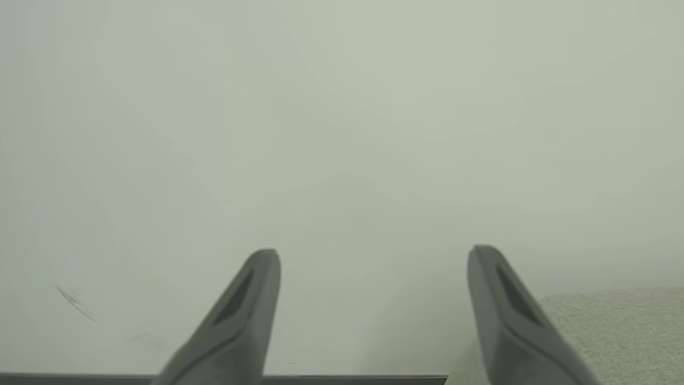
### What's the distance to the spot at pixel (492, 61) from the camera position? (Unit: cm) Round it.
49

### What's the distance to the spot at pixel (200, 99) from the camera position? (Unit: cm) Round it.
52

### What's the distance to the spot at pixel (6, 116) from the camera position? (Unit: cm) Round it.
53

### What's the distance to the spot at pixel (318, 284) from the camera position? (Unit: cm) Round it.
59

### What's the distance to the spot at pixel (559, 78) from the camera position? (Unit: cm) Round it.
50

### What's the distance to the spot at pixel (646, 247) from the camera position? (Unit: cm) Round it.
56

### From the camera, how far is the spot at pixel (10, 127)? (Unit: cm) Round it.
53

